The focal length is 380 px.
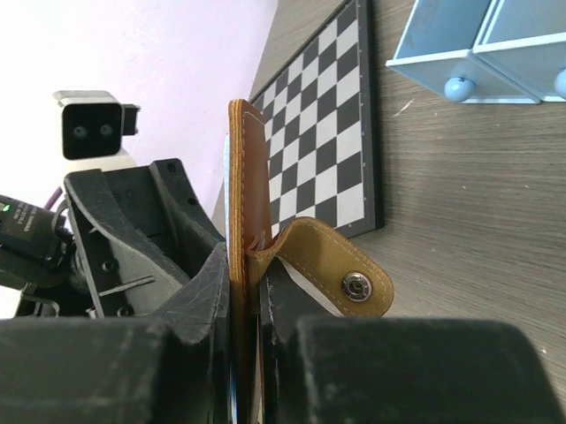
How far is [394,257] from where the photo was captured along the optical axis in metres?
0.338

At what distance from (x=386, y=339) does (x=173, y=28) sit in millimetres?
822

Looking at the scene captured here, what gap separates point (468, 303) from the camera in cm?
27.2

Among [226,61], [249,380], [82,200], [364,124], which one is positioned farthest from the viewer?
[226,61]

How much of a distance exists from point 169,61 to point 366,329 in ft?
2.633

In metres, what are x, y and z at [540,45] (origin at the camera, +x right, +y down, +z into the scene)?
(0.127, -0.083, 0.198)

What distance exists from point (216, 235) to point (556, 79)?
21.0cm

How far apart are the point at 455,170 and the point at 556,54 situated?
0.118m

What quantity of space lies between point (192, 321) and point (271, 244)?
0.163 ft

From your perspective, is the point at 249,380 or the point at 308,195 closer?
the point at 249,380

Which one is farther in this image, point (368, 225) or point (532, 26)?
point (368, 225)

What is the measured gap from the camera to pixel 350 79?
42.8 cm

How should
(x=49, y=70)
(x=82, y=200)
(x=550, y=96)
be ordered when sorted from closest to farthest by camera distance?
(x=82, y=200) → (x=550, y=96) → (x=49, y=70)

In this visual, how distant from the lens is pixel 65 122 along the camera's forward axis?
23.4 cm

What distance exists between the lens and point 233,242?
4.22 inches

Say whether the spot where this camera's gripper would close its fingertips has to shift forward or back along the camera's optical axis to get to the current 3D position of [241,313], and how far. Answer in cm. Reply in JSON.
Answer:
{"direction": "back", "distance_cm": 4.9}

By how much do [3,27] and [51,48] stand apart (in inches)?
2.91

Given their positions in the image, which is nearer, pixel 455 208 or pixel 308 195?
pixel 455 208

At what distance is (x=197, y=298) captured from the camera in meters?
0.092

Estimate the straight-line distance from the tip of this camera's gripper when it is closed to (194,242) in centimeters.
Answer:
9.2

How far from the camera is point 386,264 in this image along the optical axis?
34.3cm

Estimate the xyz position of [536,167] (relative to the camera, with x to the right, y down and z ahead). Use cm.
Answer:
(16.4, -2.9, 25.9)

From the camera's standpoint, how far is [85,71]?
2.202 feet

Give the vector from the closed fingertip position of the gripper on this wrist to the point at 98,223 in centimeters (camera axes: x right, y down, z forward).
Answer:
(-9.2, -1.0, 6.4)

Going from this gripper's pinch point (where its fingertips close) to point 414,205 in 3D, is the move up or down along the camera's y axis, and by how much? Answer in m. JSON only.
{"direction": "up", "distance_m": 0.023}

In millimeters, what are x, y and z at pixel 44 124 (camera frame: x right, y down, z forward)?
(-430, -157, 654)

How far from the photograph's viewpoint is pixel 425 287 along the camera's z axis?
0.998ft
